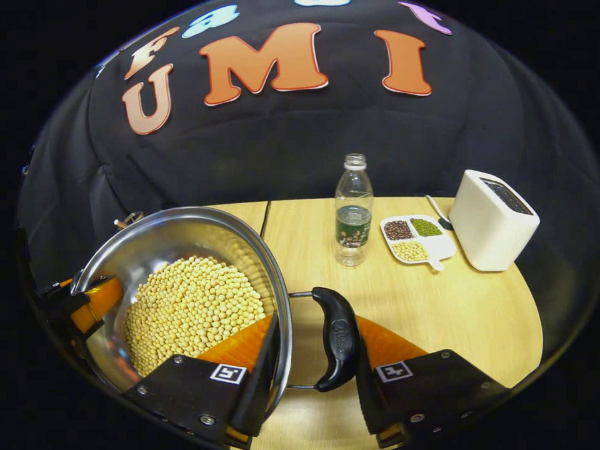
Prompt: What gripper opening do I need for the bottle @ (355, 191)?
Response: about 5.5 centimeters

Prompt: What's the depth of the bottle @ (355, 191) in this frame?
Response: about 27.6 centimeters

